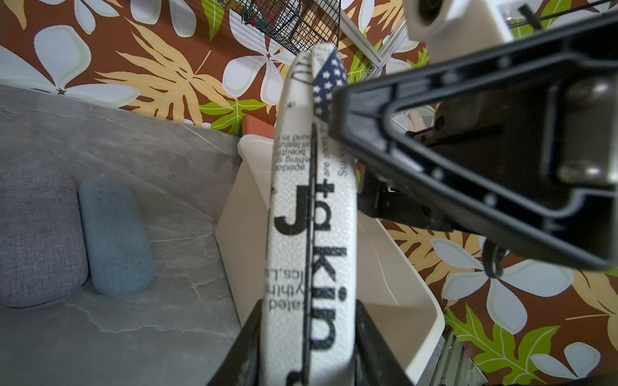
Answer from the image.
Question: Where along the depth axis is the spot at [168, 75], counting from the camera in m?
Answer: around 0.474 metres

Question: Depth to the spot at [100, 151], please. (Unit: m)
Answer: around 0.355 metres

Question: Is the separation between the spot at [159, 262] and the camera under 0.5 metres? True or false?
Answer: true

